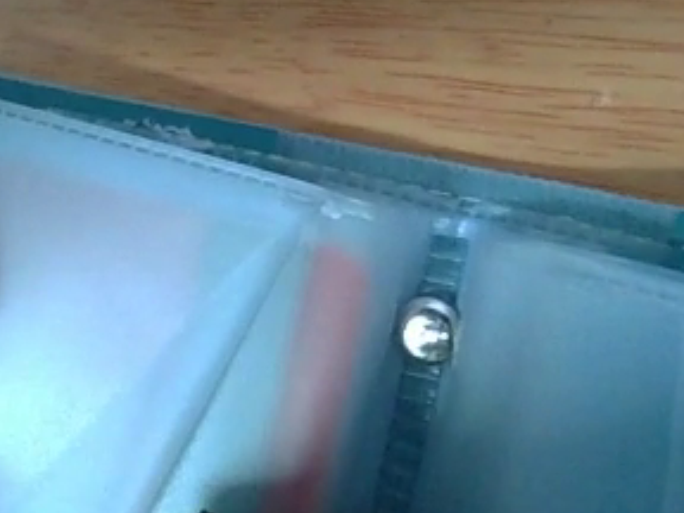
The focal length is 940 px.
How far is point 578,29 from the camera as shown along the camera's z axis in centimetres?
9.0

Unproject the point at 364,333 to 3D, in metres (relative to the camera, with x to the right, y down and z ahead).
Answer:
(0.002, 0.007, 0.089)

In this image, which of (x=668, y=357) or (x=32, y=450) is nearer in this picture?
(x=668, y=357)

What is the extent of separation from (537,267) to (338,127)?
0.087ft

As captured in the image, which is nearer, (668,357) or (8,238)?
(668,357)

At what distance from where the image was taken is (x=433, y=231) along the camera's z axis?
9.1cm

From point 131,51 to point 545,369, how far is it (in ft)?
0.198

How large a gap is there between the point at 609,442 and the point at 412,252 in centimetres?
2.4

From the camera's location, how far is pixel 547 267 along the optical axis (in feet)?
0.286

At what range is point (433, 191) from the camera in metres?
0.095

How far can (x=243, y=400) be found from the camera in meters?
0.092

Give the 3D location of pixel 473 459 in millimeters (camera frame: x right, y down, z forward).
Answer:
(12, 19, 90)

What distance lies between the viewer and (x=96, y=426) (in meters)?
0.100

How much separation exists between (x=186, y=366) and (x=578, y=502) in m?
0.040

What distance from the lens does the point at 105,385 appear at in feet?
0.325

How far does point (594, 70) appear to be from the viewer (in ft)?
0.295

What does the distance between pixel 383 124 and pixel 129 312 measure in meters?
0.033

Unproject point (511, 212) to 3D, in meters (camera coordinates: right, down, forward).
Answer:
(0.016, -0.004, 0.091)

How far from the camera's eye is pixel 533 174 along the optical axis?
0.092m
